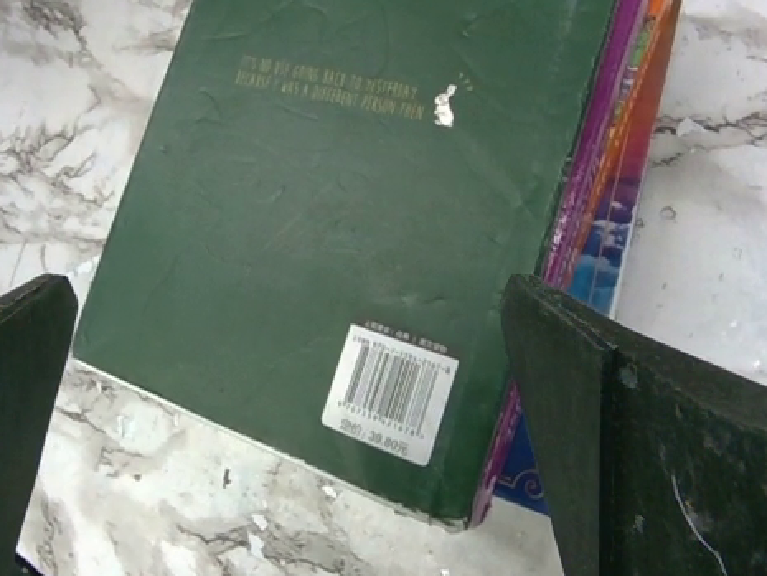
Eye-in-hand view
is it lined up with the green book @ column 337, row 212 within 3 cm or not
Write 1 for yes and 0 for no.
0
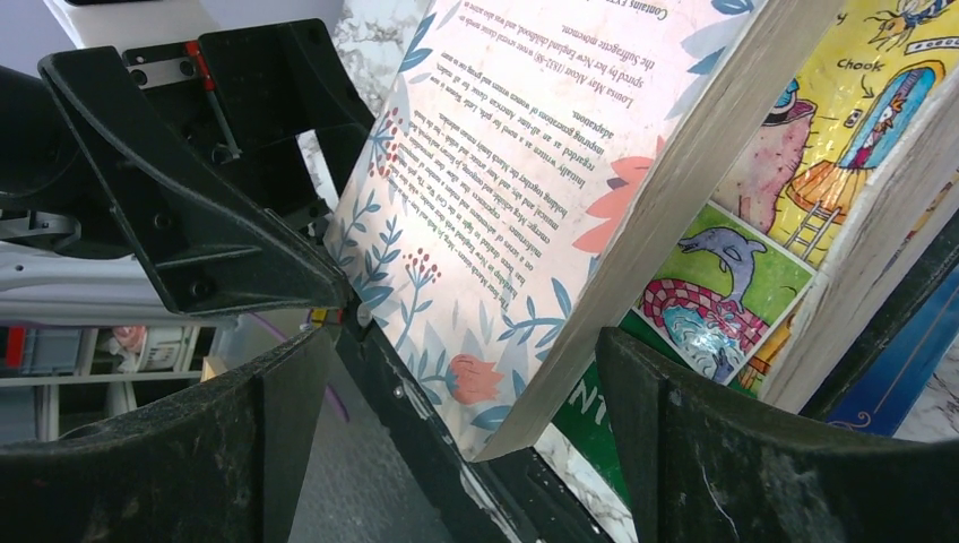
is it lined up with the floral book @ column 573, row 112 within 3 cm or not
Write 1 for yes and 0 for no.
0
